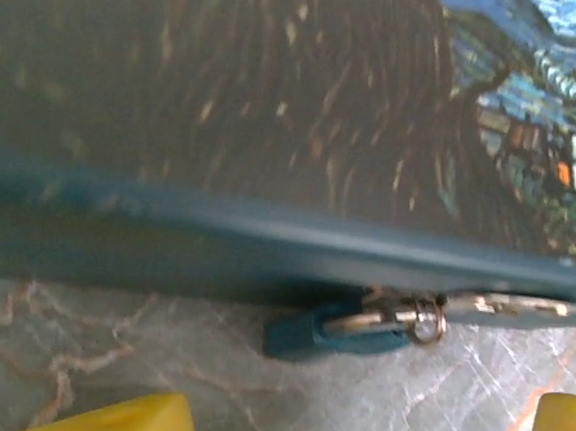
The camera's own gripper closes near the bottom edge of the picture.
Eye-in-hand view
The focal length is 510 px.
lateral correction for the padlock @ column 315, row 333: left by 1 centimeter
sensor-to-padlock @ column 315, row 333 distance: 10 centimeters
